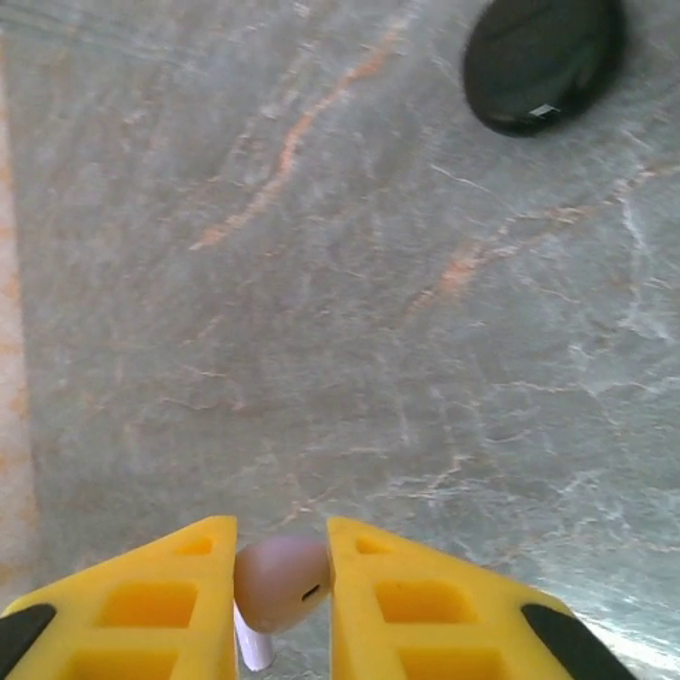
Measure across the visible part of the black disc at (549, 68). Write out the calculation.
Physical span ≈ 4.6 cm
Endpoints: (463, 68), (618, 68)
Span in pixels = 618 − 463 = 155 px
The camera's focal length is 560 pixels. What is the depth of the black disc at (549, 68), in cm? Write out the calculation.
Distance from the camera = focal length × physical span ÷ span in pixels = 560 × 4.6 ÷ 155 = 16.6 cm
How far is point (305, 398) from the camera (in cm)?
28.2
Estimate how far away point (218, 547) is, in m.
0.078
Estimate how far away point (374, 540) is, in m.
0.081
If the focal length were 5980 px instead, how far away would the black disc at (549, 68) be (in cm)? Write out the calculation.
Distance from the camera = focal length × physical span ÷ span in pixels = 5980 × 4.6 ÷ 155 = 177.5 cm
